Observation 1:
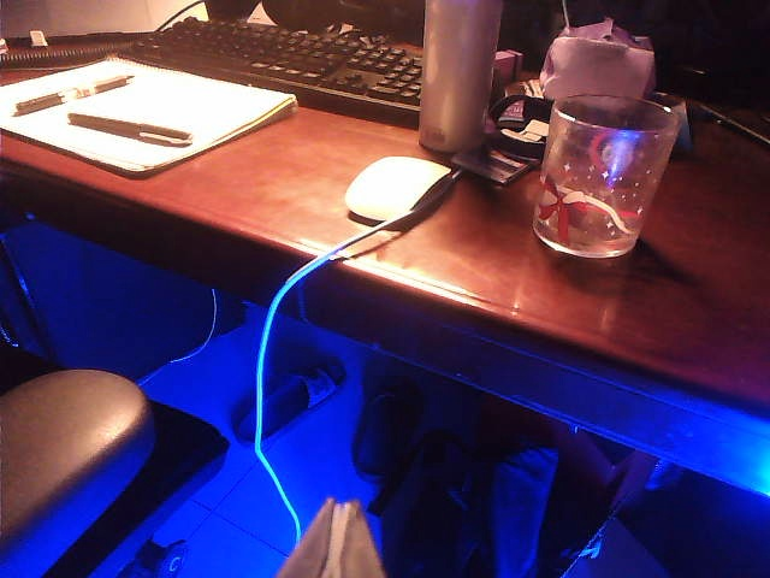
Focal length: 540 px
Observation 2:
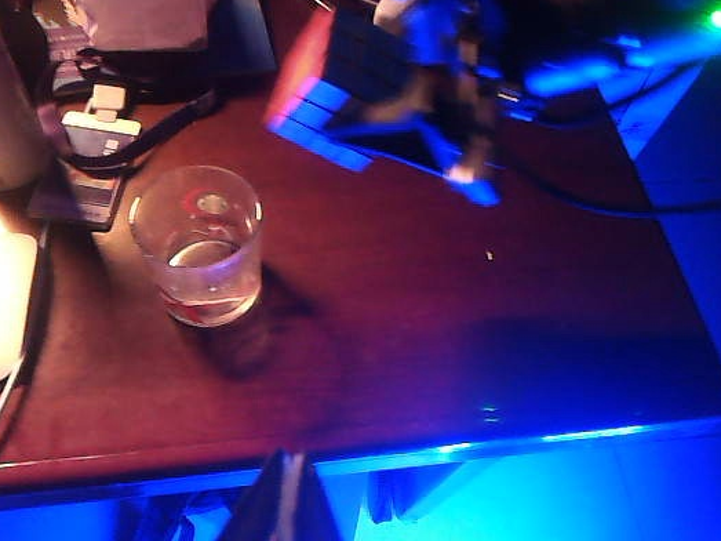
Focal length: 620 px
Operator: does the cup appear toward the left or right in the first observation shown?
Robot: right
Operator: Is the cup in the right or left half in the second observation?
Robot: left
